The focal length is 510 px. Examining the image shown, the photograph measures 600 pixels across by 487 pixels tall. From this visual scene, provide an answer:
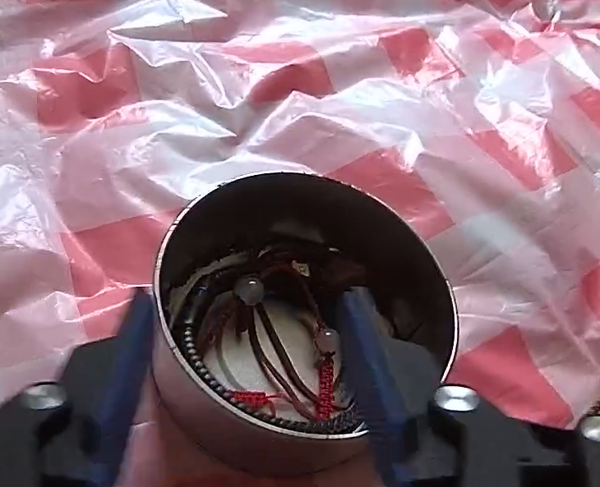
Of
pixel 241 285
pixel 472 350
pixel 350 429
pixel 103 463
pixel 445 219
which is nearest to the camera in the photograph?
pixel 103 463

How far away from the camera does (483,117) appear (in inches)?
11.78

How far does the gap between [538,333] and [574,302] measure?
0.107 feet

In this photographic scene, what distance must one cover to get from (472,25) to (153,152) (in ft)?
1.02

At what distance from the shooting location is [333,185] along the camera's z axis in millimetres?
187

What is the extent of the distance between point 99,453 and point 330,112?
0.23 m

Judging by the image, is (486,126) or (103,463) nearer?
(103,463)

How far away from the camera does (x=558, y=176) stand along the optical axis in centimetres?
26.6

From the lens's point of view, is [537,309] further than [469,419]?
Yes

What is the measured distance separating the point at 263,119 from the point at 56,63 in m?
0.12

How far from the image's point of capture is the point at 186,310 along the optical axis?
0.17 meters

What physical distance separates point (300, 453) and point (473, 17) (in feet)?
1.33

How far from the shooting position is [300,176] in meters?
0.18

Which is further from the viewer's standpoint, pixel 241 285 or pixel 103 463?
pixel 241 285

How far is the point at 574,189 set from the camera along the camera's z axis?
0.26 meters

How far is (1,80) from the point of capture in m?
0.21

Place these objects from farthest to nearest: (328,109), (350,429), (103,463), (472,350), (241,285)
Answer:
(328,109) → (472,350) → (241,285) → (350,429) → (103,463)

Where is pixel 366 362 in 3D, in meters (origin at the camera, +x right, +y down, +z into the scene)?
(0.013, 0.024, 0.098)

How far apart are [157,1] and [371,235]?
0.693 ft

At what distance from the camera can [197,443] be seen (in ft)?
0.53

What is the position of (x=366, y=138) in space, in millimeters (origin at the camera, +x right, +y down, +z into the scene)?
(36, -55, 261)

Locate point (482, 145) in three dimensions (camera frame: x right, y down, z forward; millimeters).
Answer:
(107, -54, 278)

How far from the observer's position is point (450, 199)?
0.24 metres
